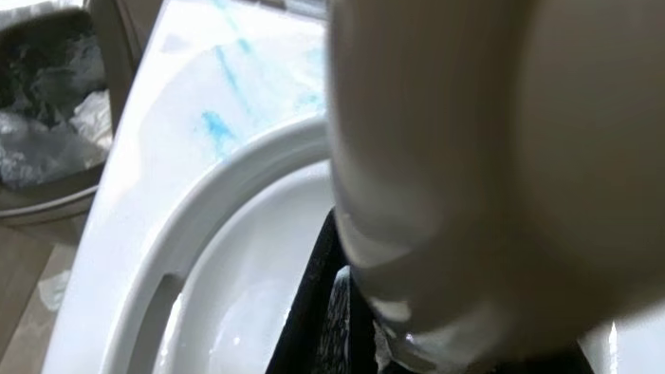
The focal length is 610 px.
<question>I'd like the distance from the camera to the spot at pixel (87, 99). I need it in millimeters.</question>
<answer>666</answer>
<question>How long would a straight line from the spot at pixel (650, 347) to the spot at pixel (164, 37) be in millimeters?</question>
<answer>355</answer>
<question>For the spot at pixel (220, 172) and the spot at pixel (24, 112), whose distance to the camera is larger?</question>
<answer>spot at pixel (24, 112)</answer>
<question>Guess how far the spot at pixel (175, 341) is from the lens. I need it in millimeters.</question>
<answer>425</answer>
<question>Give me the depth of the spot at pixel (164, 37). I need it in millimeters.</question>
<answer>421</answer>
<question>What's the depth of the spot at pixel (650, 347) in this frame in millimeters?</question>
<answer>326</answer>
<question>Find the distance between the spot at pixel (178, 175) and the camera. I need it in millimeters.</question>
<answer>391</answer>
